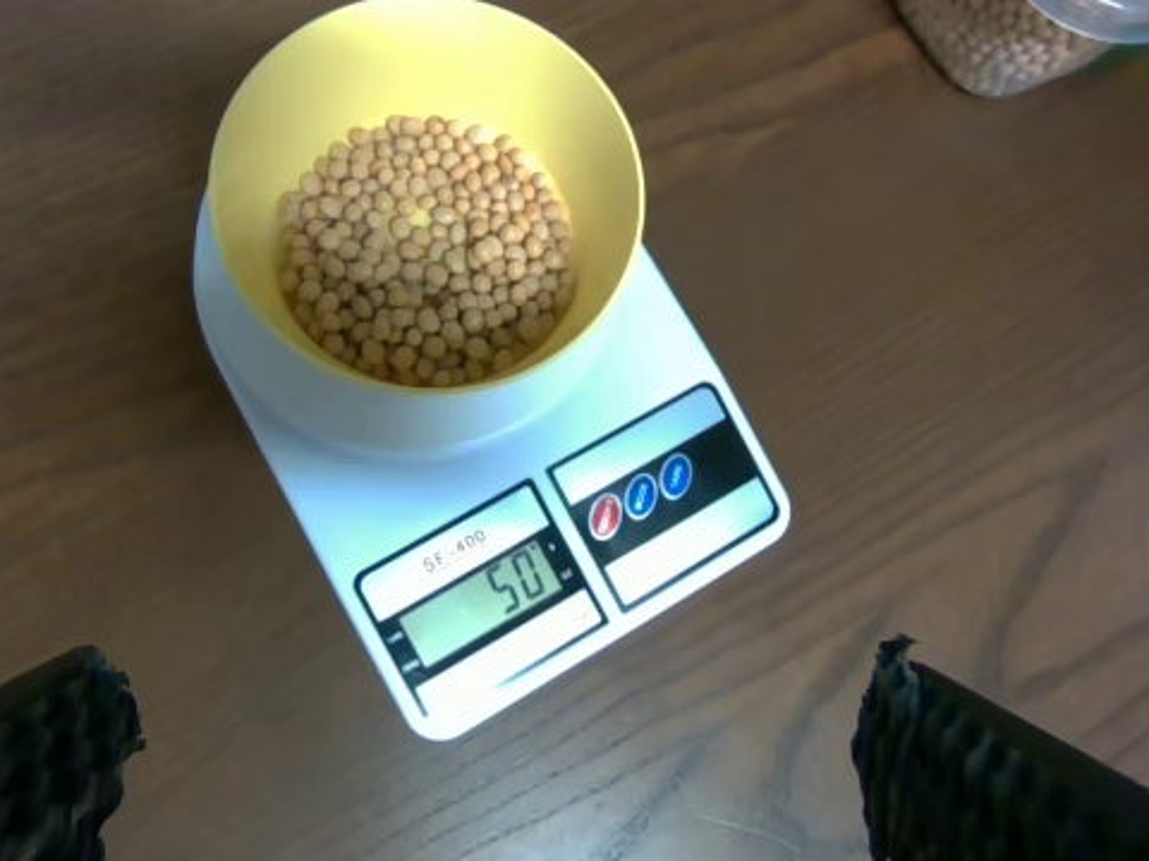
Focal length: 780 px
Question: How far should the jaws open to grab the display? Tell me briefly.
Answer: The estimated width of the display is 2.0 cm.

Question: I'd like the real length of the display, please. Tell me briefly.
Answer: A ruler laid along the display would read about 5.1 cm.

